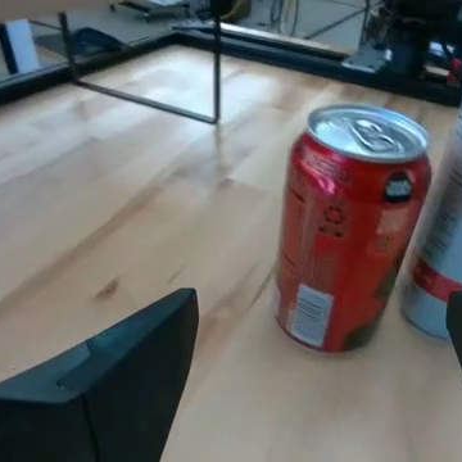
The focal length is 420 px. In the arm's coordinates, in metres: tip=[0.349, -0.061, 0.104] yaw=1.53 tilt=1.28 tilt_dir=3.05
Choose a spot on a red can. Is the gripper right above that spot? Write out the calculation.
Red can: pixel (353, 231)
Where the gripper would land: below the image
Error right in the image ≈ 0.021 m
Error up in the image ≈ 0.064 m
Image right, in the arm's axes = (cos(yaw), sin(yaw)) = (cos(1.53), sin(1.53)) = (0.041, 0.999)
Image up, in the arm's axes = (-sin(yaw), cos(yaw)) = (-0.999, 0.041)
Move = error right · image right + error up · image up = 0.021 · (0.041, 0.999) + 0.064 · (-0.999, 0.041) = (-0.063, 0.024) m
Target = tip + move = (0.349, -0.061) + (-0.063, 0.024) = (0.286, -0.037) m
Length of the move = √((-0.063)² + 0.024²) = 0.067 m
Lined up (within 0.02 m)? 0.067 ≥ 0.02, so no
